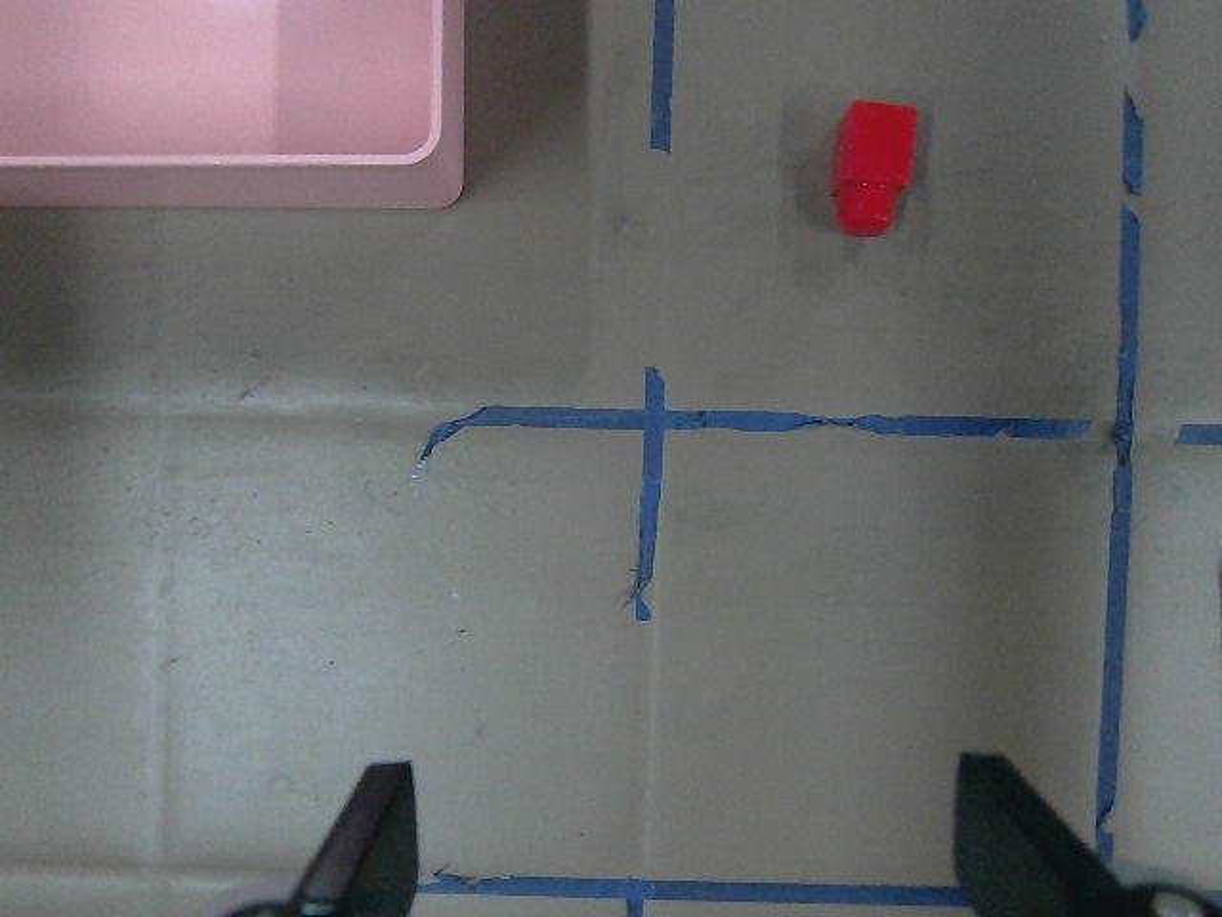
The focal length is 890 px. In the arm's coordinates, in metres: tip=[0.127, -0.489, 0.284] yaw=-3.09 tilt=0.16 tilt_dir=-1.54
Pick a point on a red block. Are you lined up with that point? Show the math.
Red block: pixel (875, 138)
Where the gripper would land: (640, 598)
Gap right in the image ~ 0.114 m
Gap up in the image ~ 0.214 m
Image right, in the arm's axes = (cos(yaw), sin(yaw)) = (cos(-3.09), sin(-3.09)) = (-0.999, -0.052)
Image up, in the arm's axes = (-sin(yaw), cos(yaw)) = (0.052, -0.999)
Move = gap right * image right + gap up * image up = 0.114 * (-0.999, -0.052) + 0.214 * (0.052, -0.999) = (-0.103, -0.220) m
Goal = tip + move = (0.127, -0.489) + (-0.103, -0.220) = (0.024, -0.709) m
Distance to move = sqrt((-0.103)**2 + (-0.220)**2) = 0.243 m
Lined up (within 0.02 m)? 0.243 >= 0.02, so no
